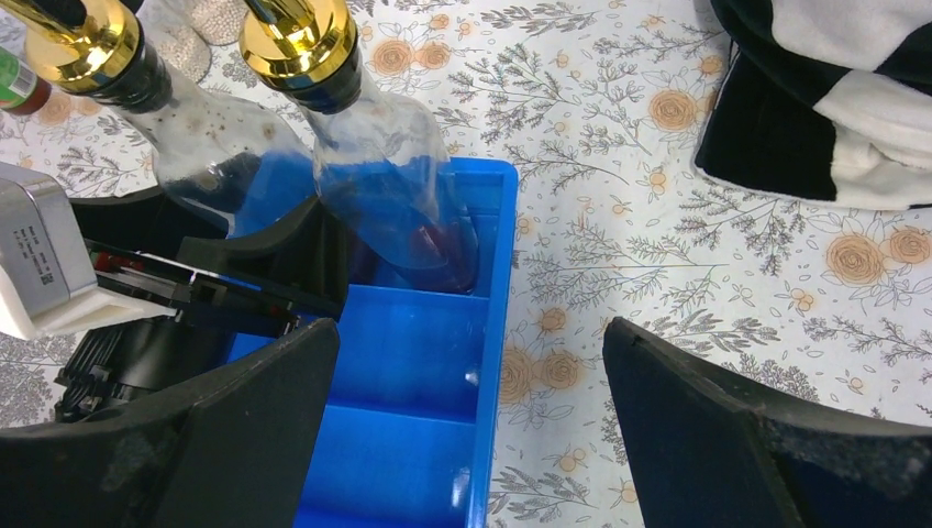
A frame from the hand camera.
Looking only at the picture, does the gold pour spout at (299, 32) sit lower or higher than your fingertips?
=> higher
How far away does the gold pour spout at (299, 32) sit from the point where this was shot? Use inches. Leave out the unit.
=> 5.4
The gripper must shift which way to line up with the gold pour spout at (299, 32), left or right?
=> left
